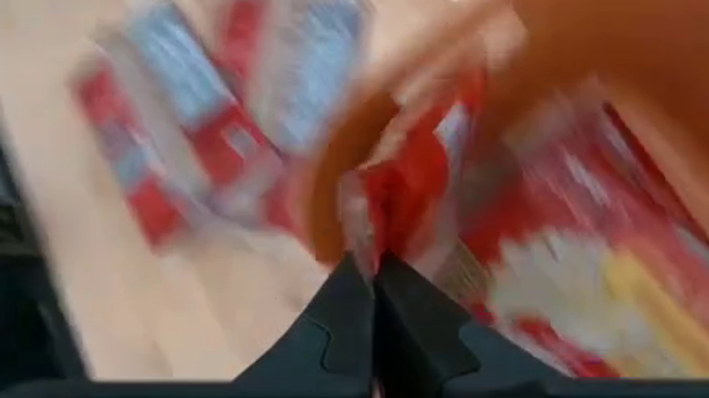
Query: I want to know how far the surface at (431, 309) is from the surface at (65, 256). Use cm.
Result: 37.2 centimetres
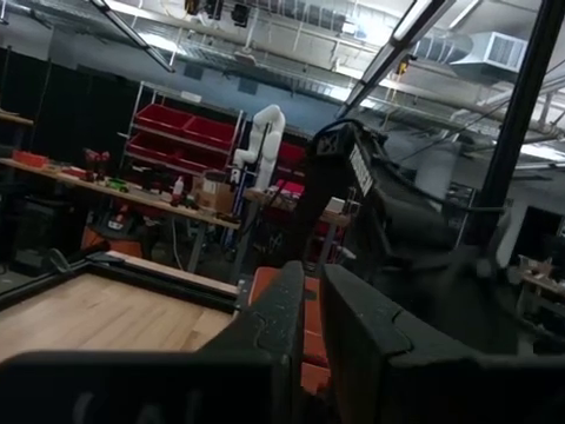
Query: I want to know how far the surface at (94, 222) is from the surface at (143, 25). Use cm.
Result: 276.8 centimetres
